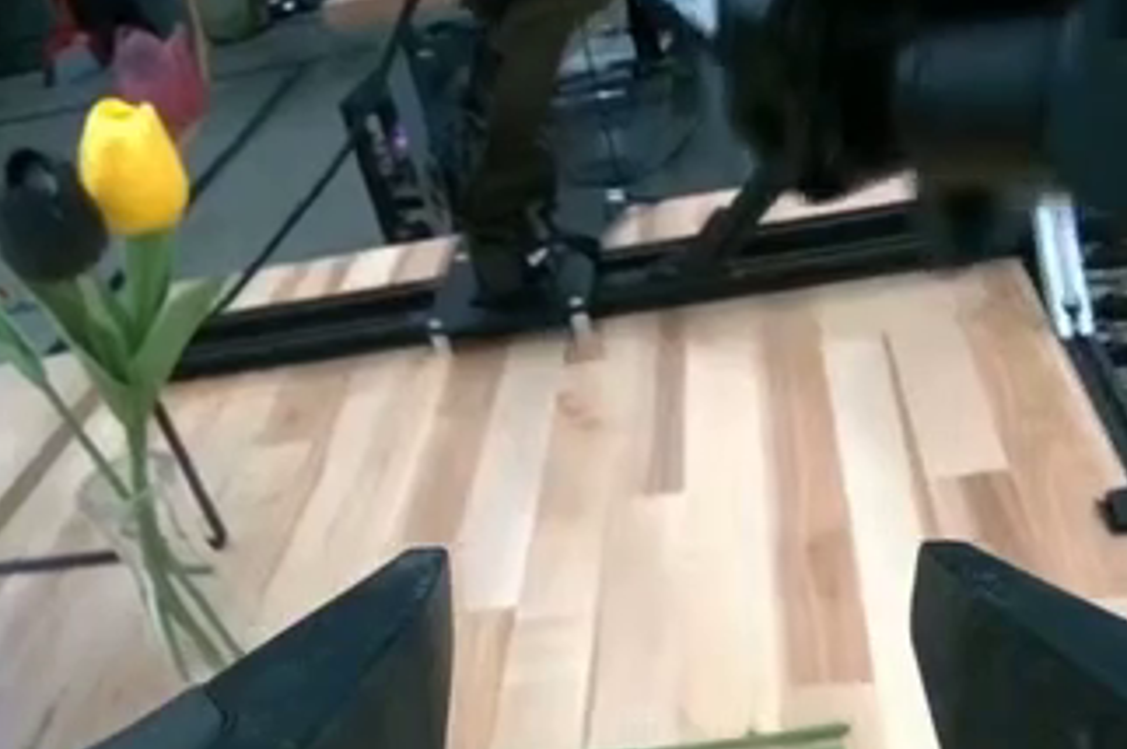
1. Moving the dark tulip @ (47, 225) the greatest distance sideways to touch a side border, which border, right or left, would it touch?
right
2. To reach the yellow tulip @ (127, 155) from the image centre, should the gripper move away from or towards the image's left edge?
towards
